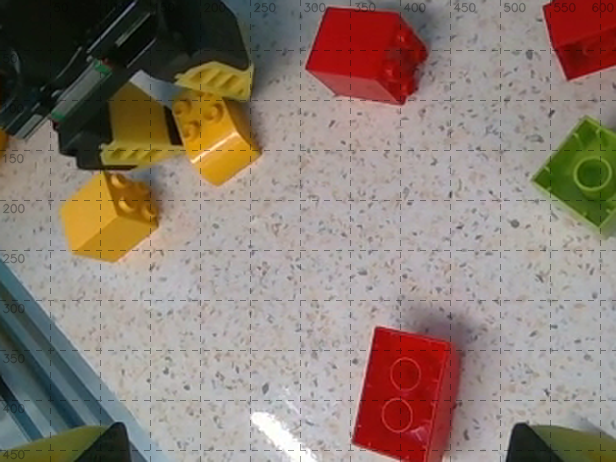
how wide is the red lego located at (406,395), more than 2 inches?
No

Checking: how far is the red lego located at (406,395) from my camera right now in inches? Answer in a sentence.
That's 9.9 inches.

